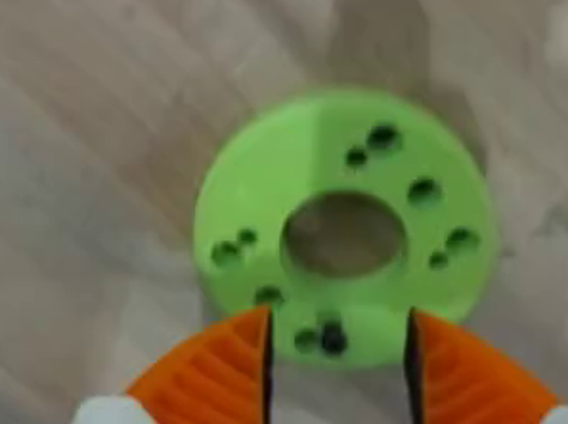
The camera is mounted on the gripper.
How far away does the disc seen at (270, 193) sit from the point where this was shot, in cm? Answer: About 20.0cm
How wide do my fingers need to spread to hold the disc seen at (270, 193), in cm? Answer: About 8.9cm
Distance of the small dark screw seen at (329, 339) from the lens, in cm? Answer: About 22.1cm
